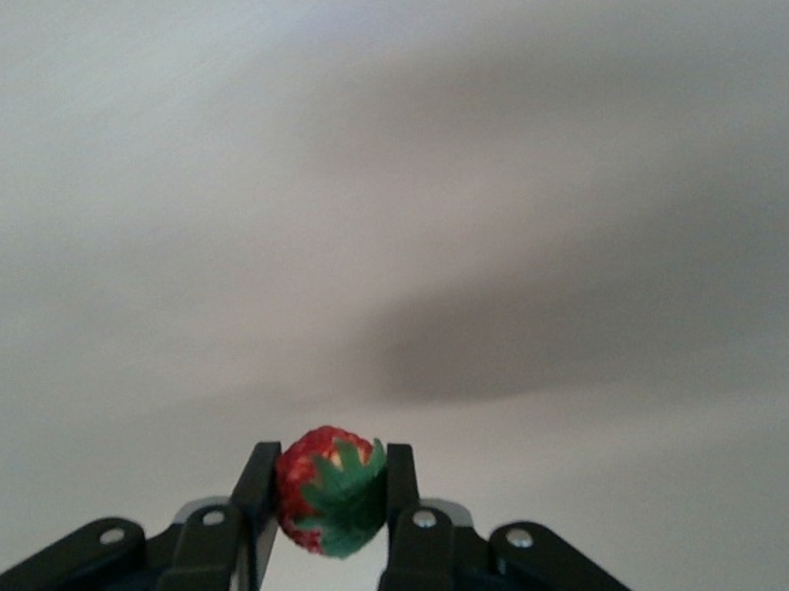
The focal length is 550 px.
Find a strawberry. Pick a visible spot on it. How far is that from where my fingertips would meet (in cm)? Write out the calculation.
Where the fingertips would meet: at (336, 476), depth ≈ 16.4 cm
Strawberry: at (329, 472), depth ≈ 13.6 cm
Ahead = object depth − fingertip depth = 13.6 − 16.4 = -2.8 cm
Right of the fingertips ≈ 0.0 cm
Down from the fingertips ≈ -1.1 cm
Distance = √(ahead² + right² + down²) = √((-2.8)² + 0.0² + (-1.1)²) = 3.0 cm
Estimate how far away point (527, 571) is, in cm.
9.9
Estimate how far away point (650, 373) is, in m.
0.204
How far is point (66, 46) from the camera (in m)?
0.173
